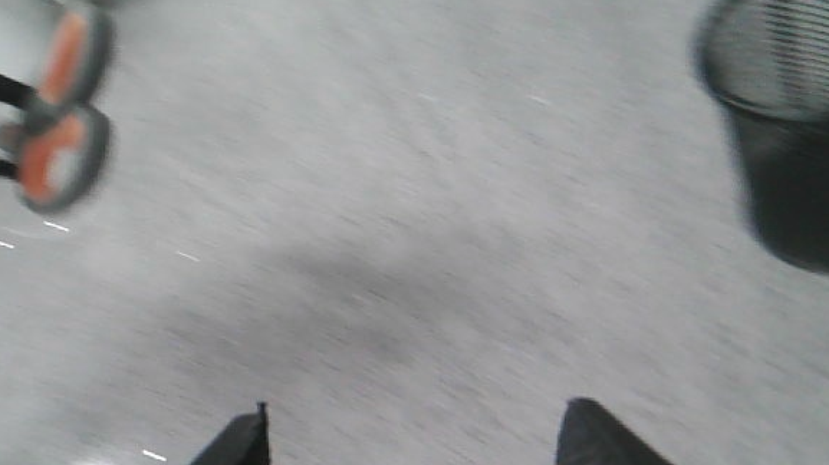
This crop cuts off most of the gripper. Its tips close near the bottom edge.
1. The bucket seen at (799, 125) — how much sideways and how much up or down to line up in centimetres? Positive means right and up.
(13.5, 3.1)
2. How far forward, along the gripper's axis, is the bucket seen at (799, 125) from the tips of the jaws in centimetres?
14.7
